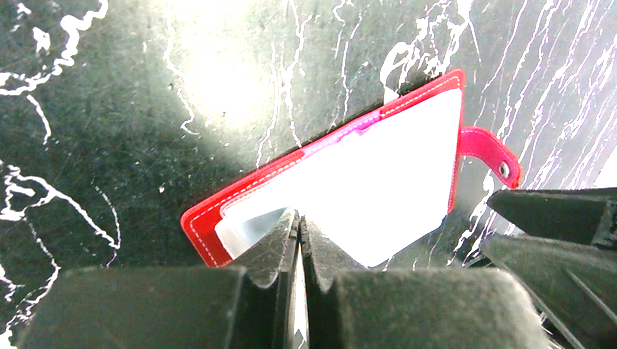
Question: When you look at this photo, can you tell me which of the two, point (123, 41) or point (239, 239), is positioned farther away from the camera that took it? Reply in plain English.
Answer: I'd go with point (239, 239).

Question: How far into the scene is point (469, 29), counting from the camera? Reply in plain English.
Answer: The camera is 7 in from point (469, 29).

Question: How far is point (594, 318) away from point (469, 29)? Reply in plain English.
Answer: approx 6 in

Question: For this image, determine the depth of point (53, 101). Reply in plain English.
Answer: Around 3 in.

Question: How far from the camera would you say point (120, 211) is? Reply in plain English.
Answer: 4 in, roughly.

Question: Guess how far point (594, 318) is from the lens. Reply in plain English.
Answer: 6 in.

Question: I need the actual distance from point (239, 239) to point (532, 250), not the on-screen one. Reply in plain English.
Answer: About 6 in, straight-line.

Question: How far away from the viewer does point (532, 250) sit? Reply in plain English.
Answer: Close to 6 in.

